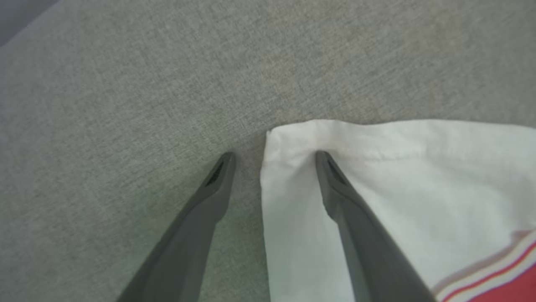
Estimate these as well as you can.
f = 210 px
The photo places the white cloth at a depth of 92mm.
